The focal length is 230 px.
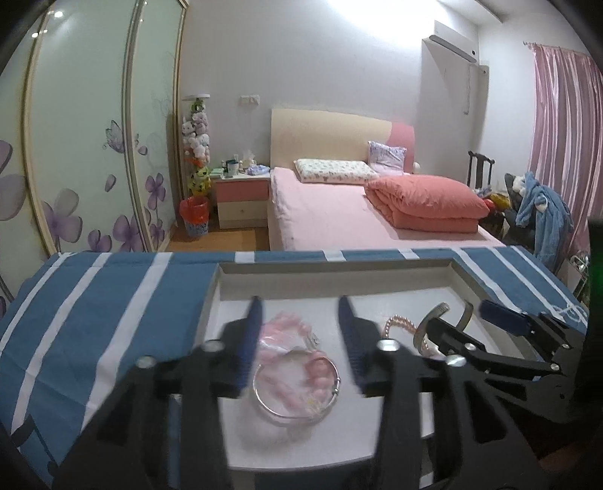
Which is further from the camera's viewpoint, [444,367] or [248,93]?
[248,93]

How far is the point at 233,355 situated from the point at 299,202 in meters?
1.330

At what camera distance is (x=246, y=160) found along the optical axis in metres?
1.882

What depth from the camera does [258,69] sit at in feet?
5.220

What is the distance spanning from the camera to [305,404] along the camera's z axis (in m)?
0.147

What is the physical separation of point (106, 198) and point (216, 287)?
115.2 cm

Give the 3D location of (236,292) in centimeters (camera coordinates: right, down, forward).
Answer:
(-7.3, 5.2, 25.1)

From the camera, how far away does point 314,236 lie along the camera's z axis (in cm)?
103.8

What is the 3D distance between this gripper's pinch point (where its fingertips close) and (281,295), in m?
0.130

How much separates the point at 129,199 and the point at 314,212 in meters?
1.134

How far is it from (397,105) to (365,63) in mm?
548

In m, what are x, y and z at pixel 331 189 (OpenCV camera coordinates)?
(0.219, -0.409, 1.628)

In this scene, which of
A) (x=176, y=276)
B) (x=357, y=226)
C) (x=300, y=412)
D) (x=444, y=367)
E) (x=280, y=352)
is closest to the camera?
(x=444, y=367)

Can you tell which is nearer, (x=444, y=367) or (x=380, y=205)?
(x=444, y=367)

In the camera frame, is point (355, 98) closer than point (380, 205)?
No

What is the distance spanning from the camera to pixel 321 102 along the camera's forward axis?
1833 mm

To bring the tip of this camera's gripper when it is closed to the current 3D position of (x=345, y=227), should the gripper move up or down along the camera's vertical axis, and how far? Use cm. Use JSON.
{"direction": "up", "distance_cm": 12.5}

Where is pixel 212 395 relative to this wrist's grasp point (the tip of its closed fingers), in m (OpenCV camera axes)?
(-0.024, 0.007, -0.080)

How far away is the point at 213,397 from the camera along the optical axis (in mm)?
51

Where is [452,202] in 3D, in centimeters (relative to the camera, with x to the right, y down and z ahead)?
(84.3, -24.1, 107.5)

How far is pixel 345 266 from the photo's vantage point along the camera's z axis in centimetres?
27.1

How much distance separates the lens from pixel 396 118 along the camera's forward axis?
1975 millimetres

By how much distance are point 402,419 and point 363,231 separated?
43.37 inches

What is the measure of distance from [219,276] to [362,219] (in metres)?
1.068

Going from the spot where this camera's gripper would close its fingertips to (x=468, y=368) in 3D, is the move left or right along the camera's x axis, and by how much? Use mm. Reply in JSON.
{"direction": "right", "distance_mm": 59}

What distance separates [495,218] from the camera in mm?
1726

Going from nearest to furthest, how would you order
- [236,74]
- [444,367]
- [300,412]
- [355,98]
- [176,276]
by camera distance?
1. [444,367]
2. [300,412]
3. [176,276]
4. [236,74]
5. [355,98]
